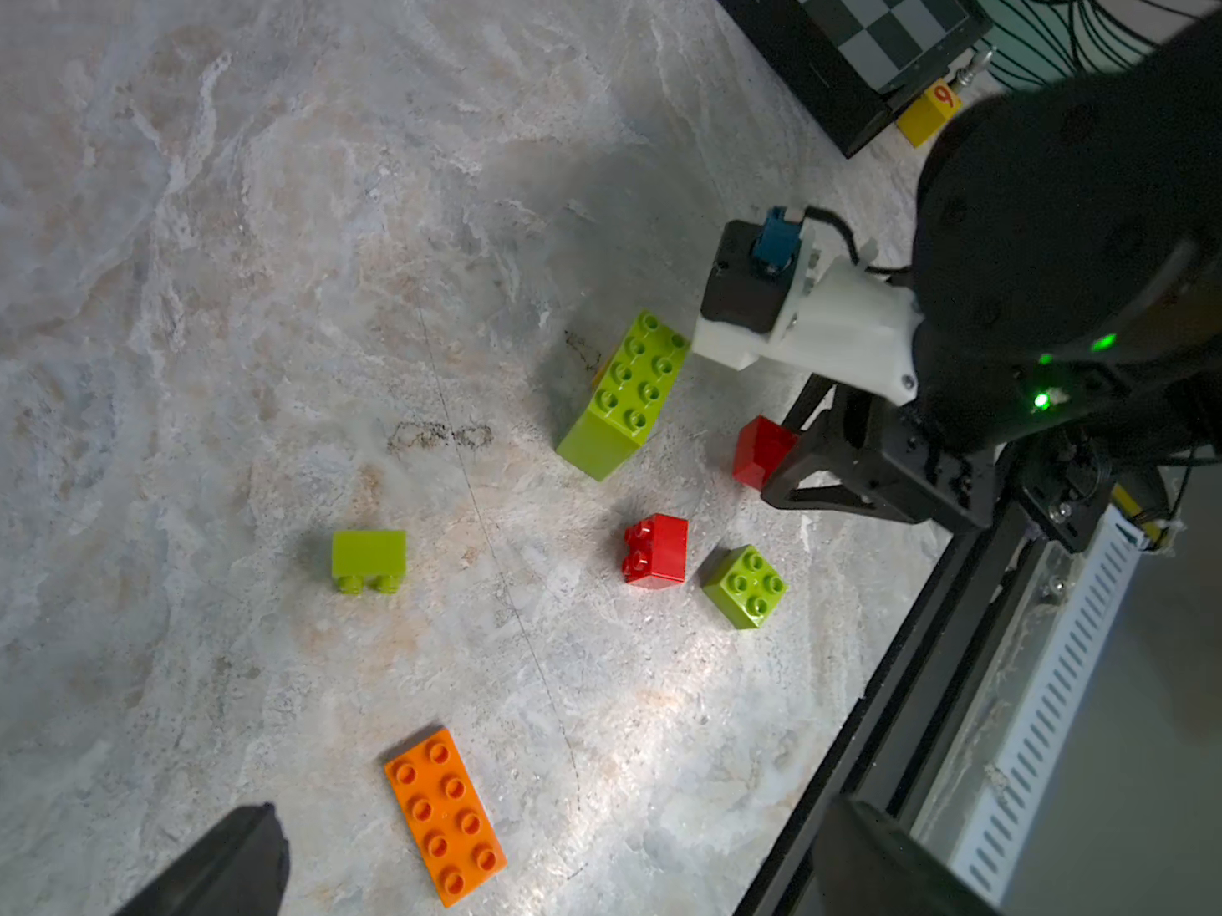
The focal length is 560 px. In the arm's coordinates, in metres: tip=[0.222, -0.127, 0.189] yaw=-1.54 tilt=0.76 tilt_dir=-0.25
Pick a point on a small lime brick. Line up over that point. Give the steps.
Small lime brick: at (745, 587)
Spot straight below the gripper: (450, 724)
Gap right in the image ≈ 0.156 m
Gap up in the image ≈ 0.063 m
Image right, in the arm's axes = (cos(yaw), sin(yaw)) = (cos(-1.54), sin(-1.54)) = (0.031, -1.000)
Image up, in the arm's axes = (-sin(yaw), cos(yaw)) = (1.000, 0.031)
Move = gap right * image right + gap up * image up = 0.156 * (0.031, -1.000) + 0.063 * (1.000, 0.031) = (0.068, -0.154) m
Target = tip + move = (0.222, -0.127) + (0.068, -0.154) = (0.290, -0.281) m
Distance to move = sqrt(0.068^2 + (-0.154)^2) = 0.168 m
Already lined up (within 0.02 m)? 0.168 >= 0.02, so no
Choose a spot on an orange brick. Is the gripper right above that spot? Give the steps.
Orange brick: at (427, 776)
Spot straight below the gripper: (450, 724)
Gap right in the image ≈ -0.011 m
Gap up in the image ≈ -0.020 m
Image right, in the arm's axes = (cos(yaw), sin(yaw)) = (cos(-1.54), sin(-1.54)) = (0.031, -1.000)
Image up, in the arm's axes = (-sin(yaw), cos(yaw)) = (1.000, 0.031)
Move = gap right * image right + gap up * image up = -0.011 * (0.031, -1.000) + (-0.020) * (1.000, 0.031) = (-0.020, 0.010) m
Target = tip + move = (0.222, -0.127) + (-0.020, 0.010) = (0.202, -0.117) m
Distance to move = sqrt((-0.020)^2 + 0.010^2) = 0.022 m
Lined up (within 0.02 m)? 0.022 >= 0.02, so no
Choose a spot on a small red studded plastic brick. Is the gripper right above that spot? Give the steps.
Small red studded plastic brick: at (655, 542)
Spot straight below the gripper: (450, 724)
Gap right in the image ≈ 0.099 m
Gap up in the image ≈ 0.082 m
Image right, in the arm's axes = (cos(yaw), sin(yaw)) = (cos(-1.54), sin(-1.54)) = (0.031, -1.000)
Image up, in the arm's axes = (-sin(yaw), cos(yaw)) = (1.000, 0.031)
Move = gap right * image right + gap up * image up = 0.099 * (0.031, -1.000) + 0.082 * (1.000, 0.031) = (0.085, -0.096) m
Target = tip + move = (0.222, -0.127) + (0.085, -0.096) = (0.307, -0.223) m
Distance to move = sqrt(0.085^2 + (-0.096)^2) = 0.128 m
Lined up (within 0.02 m)? 0.128 >= 0.02, so no
